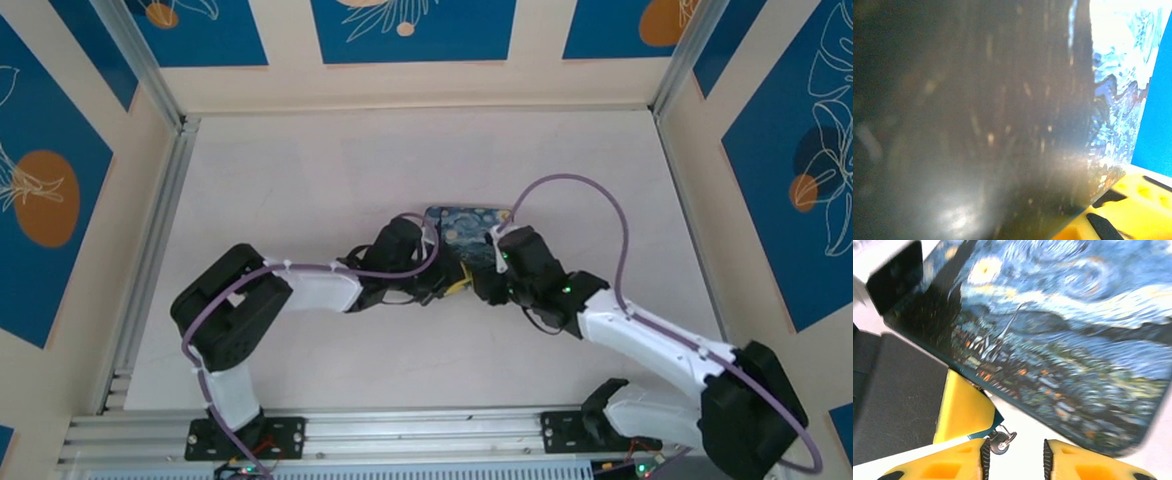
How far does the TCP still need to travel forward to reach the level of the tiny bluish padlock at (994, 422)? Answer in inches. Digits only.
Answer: 1.3
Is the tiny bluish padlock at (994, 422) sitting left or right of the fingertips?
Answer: left
